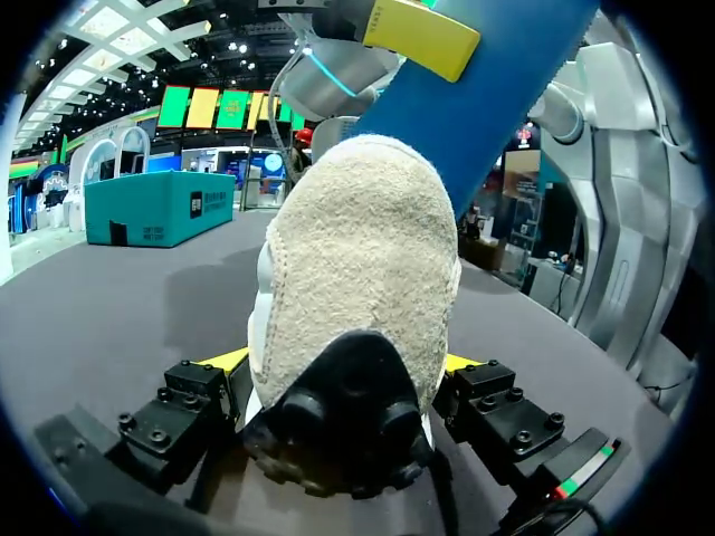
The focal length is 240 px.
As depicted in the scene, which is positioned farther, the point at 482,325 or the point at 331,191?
the point at 482,325

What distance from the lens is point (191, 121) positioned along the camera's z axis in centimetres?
425.8

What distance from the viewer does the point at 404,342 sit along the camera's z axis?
0.191ft

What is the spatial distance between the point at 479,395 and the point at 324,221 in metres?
0.074

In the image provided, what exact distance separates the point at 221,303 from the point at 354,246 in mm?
192

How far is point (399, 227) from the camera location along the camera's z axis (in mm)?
62

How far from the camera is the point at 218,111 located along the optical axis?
4.441 metres

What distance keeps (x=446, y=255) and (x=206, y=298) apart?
223 millimetres

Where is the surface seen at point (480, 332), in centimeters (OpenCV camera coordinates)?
(13.0, 6.5, 20.4)

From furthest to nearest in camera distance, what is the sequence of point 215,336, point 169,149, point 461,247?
point 169,149 > point 461,247 > point 215,336

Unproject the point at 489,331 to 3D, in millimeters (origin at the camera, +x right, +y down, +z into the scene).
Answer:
(144, 66, 207)

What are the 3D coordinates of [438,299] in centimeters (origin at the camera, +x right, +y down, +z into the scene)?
(2.5, 0.9, 6.3)

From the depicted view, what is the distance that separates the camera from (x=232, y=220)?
0.649m

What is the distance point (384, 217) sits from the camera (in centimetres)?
6.2

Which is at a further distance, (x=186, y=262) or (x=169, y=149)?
(x=169, y=149)

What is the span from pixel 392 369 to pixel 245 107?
6.767 meters

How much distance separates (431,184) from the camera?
0.215ft

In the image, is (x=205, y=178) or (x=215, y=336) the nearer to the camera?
(x=215, y=336)

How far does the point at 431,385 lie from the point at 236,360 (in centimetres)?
7.6

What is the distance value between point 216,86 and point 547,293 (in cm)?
748.5

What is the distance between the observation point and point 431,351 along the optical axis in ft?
0.203

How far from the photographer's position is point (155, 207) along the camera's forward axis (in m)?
0.304

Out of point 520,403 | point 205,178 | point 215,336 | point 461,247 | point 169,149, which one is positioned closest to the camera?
point 520,403
